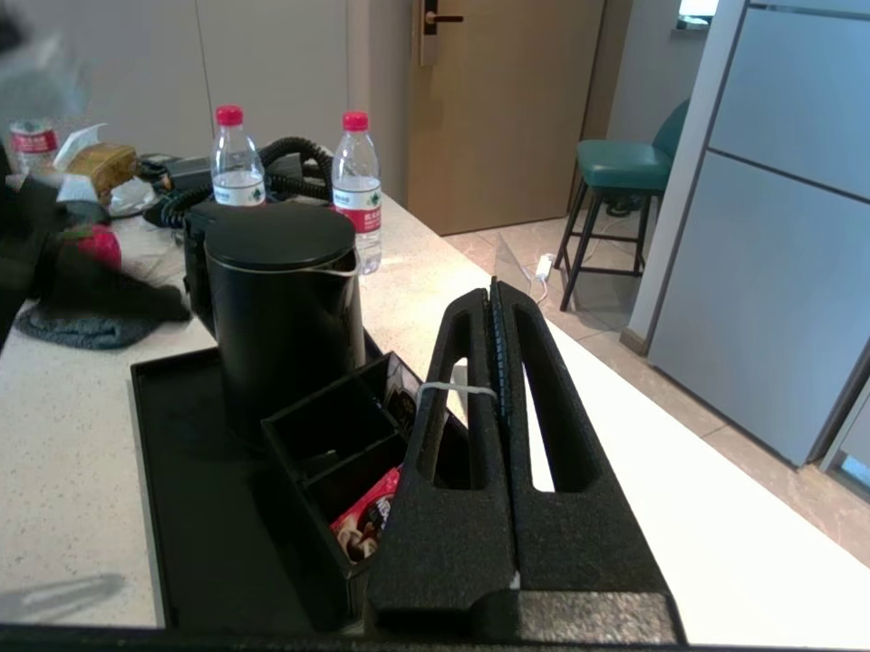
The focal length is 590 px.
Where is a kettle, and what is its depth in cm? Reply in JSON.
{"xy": [273, 263], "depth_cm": 42.2}
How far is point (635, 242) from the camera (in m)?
2.421
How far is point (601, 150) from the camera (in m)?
2.218
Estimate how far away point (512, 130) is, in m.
2.820
